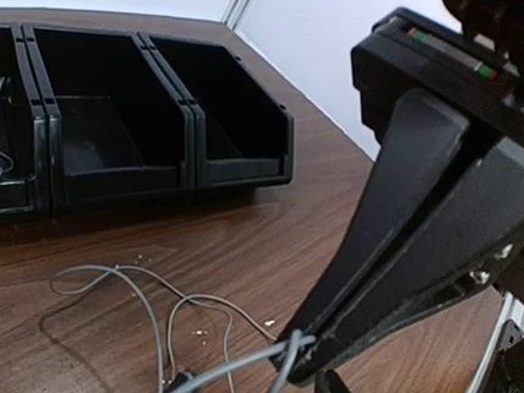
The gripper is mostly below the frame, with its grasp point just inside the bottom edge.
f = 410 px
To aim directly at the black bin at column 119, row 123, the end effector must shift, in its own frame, down.
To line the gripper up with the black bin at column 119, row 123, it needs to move 140mm left.
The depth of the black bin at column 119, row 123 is 399mm.
